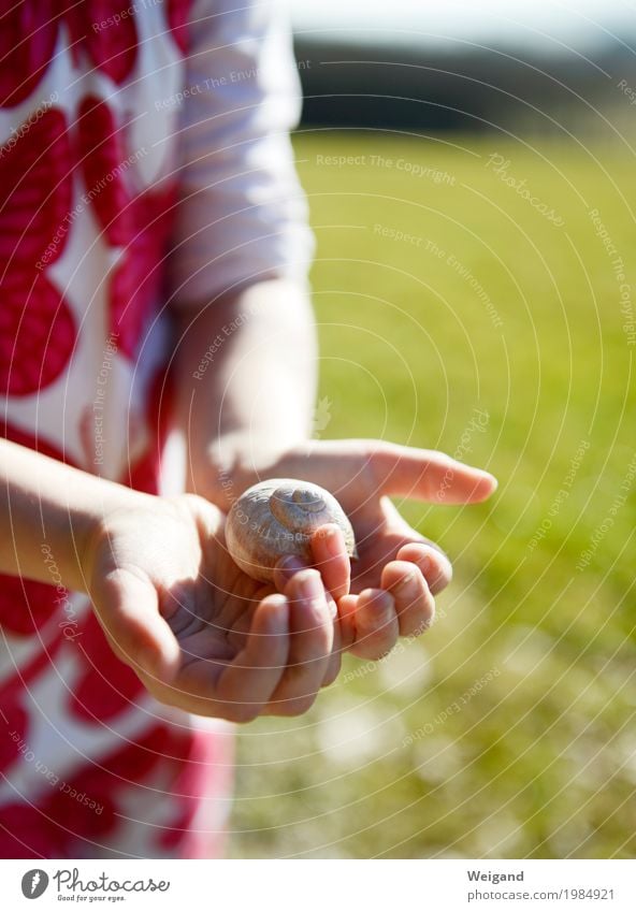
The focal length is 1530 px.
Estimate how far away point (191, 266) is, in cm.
54.6
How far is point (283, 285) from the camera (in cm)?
55.5
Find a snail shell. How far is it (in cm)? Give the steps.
Position in the image: (280, 524)
Endpoints: (227, 543), (338, 504)
Size in pixels = √((338 - 227)² + (543 - 504)²) = 118 px
True size ≈ 3.7 cm
Depth = focal length × true size / size in pixels = 1530 × 3.7 / 118 = 48.0 cm
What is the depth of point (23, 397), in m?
0.509
